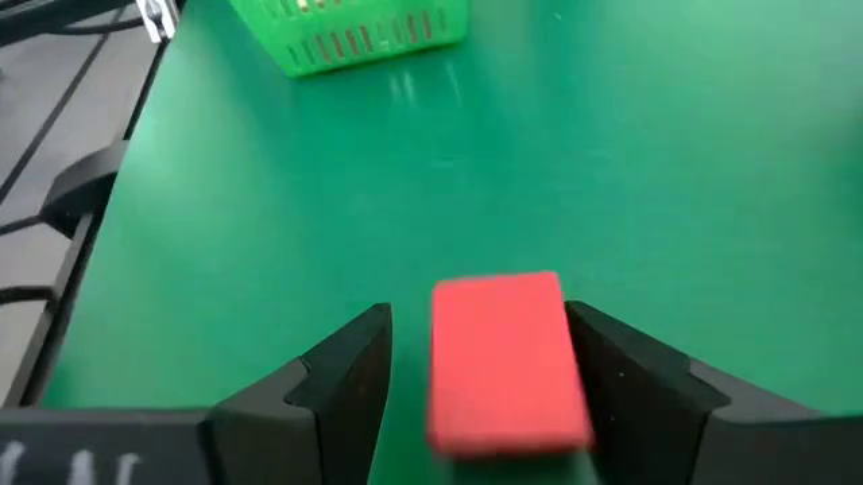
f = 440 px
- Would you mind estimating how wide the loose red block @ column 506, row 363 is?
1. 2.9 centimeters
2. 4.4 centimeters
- 1.
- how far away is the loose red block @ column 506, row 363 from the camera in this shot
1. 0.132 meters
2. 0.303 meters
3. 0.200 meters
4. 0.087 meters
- 4.
